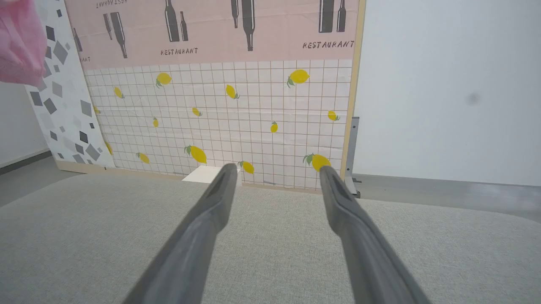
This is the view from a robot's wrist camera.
The z-distance from the camera to the lemon-print screen @ <219, 118> is 93cm.
The z-distance from the camera to pixel <432, 172> is 96cm.
The z-distance from the camera to pixel <401, 19> is 78cm.
The z-distance from the camera to pixel <298, 287> is 23cm.
The z-distance from the camera to pixel <371, 154> is 100cm.
